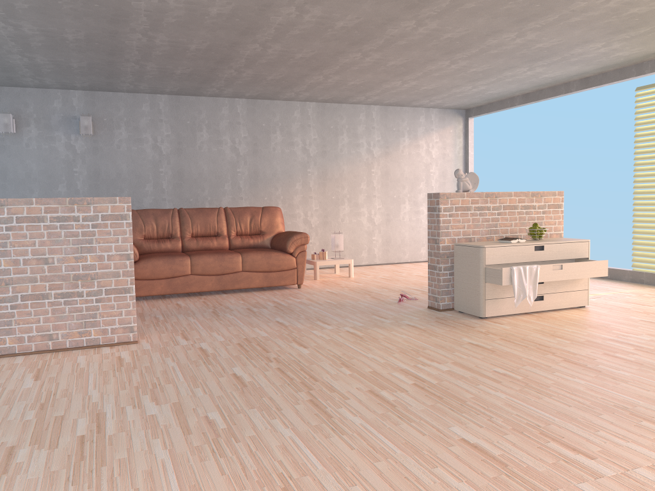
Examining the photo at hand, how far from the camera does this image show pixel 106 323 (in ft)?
13.2

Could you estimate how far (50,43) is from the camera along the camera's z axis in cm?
510

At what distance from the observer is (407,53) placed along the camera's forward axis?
18.7ft

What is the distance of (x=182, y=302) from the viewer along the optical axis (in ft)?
19.1

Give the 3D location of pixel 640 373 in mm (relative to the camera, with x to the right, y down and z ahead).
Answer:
(1745, 715, 3162)

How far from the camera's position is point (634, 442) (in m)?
2.27

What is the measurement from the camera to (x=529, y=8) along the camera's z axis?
14.6 ft

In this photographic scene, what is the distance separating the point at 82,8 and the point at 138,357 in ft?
8.62

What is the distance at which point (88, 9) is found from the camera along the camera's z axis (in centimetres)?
426

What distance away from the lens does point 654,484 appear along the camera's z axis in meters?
1.94

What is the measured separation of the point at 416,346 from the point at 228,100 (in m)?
5.23

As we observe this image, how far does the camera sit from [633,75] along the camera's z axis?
6.40 metres

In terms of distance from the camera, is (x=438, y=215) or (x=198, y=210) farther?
(x=198, y=210)

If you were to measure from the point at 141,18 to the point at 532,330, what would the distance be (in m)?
3.88

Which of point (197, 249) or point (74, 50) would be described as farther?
point (197, 249)

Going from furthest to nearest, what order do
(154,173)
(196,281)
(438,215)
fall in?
(154,173)
(196,281)
(438,215)

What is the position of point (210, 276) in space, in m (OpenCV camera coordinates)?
(-1.27, 0.34, 6.19)

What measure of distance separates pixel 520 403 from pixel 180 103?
6.29m

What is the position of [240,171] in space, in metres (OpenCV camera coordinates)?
(-1.22, -1.04, 8.00)

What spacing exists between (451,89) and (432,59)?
1763 mm

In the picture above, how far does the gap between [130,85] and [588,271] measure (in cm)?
552

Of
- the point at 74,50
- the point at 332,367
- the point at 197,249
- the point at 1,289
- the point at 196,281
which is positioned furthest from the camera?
the point at 197,249
